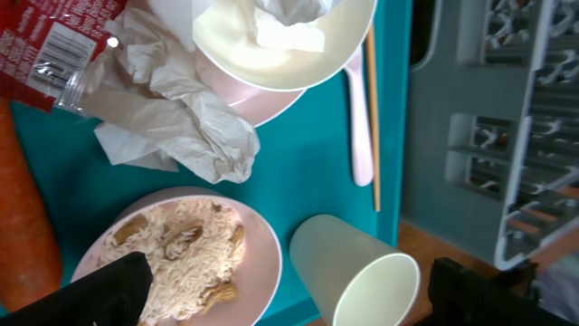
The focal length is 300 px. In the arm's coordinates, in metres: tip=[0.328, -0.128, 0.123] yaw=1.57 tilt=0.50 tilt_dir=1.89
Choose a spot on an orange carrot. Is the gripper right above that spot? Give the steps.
Orange carrot: pixel (31, 261)
Going straight down, the gripper lands at: (204, 162)
Offset right in the image ≈ -0.096 m
Offset up in the image ≈ -0.034 m
Image right, in the arm's axes = (cos(yaw), sin(yaw)) = (cos(1.57), sin(1.57)) = (0.001, 1.000)
Image up, in the arm's axes = (-sin(yaw), cos(yaw)) = (-1.000, 0.001)
Move = offset right × image right + offset up × image up = -0.096 × (0.001, 1.000) + (-0.034) × (-1.000, 0.001) = (0.034, -0.096) m
New position = tip + move = (0.328, -0.128) + (0.034, -0.096) = (0.362, -0.224) m
Distance to move = √(0.034² + (-0.096)²) = 0.102 m
Lined up (within 0.02 m)? 0.102 ≥ 0.02, so no
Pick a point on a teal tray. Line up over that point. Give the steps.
Teal tray: pixel (298, 186)
Going straight down, the gripper lands at: (204, 162)
Offset right in the image ≈ 0.075 m
Offset up in the image ≈ -0.031 m
Image right, in the arm's axes = (cos(yaw), sin(yaw)) = (cos(1.57), sin(1.57)) = (0.001, 1.000)
Image up, in the arm's axes = (-sin(yaw), cos(yaw)) = (-1.000, 0.001)
Move = offset right × image right + offset up × image up = 0.075 × (0.001, 1.000) + (-0.031) × (-1.000, 0.001) = (0.031, 0.075) m
New position = tip + move = (0.328, -0.128) + (0.031, 0.075) = (0.359, -0.053) m
Distance to move = √(0.031² + 0.075²) = 0.081 m
Lined up to begin with (within 0.02 m)? 0.081 ≥ 0.02, so no
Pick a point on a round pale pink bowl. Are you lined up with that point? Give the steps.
Round pale pink bowl: pixel (258, 272)
Going straight down, the gripper lands at: (204, 162)
Offset right in the image ≈ 0.027 m
Offset up in the image ≈ -0.079 m
Image right, in the arm's axes = (cos(yaw), sin(yaw)) = (cos(1.57), sin(1.57)) = (0.001, 1.000)
Image up, in the arm's axes = (-sin(yaw), cos(yaw)) = (-1.000, 0.001)
Move = offset right × image right + offset up × image up = 0.027 × (0.001, 1.000) + (-0.079) × (-1.000, 0.001) = (0.079, 0.027) m
New position = tip + move = (0.328, -0.128) + (0.079, 0.027) = (0.407, -0.101) m
Distance to move = √(0.079² + 0.027²) = 0.083 m
Lined up (within 0.02 m)? 0.083 ≥ 0.02, so no
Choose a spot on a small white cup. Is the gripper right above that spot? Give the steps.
Small white cup: pixel (360, 300)
Going straight down, the gripper lands at: (204, 162)
Offset right in the image ≈ 0.098 m
Offset up in the image ≈ -0.107 m
Image right, in the arm's axes = (cos(yaw), sin(yaw)) = (cos(1.57), sin(1.57)) = (0.001, 1.000)
Image up, in the arm's axes = (-sin(yaw), cos(yaw)) = (-1.000, 0.001)
Move = offset right × image right + offset up × image up = 0.098 × (0.001, 1.000) + (-0.107) × (-1.000, 0.001) = (0.107, 0.098) m
New position = tip + move = (0.328, -0.128) + (0.107, 0.098) = (0.435, -0.030) m
Distance to move = √(0.107² + 0.098²) = 0.145 m
Lined up (within 0.02 m)? 0.145 ≥ 0.02, so no
